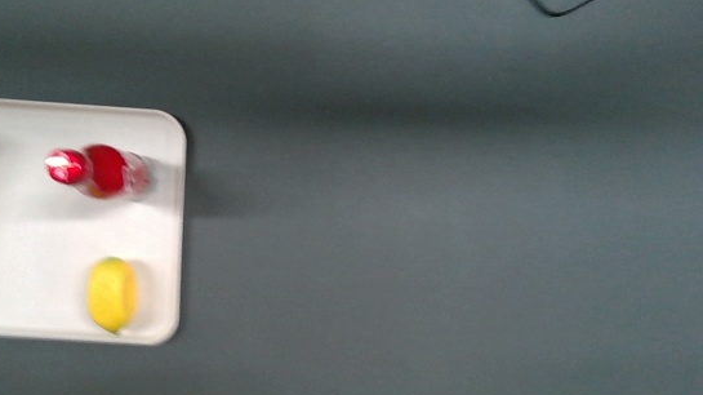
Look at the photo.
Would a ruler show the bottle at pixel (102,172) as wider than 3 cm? yes
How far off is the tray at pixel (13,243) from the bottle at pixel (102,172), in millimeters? around 204 mm
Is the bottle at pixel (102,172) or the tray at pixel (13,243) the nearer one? the bottle
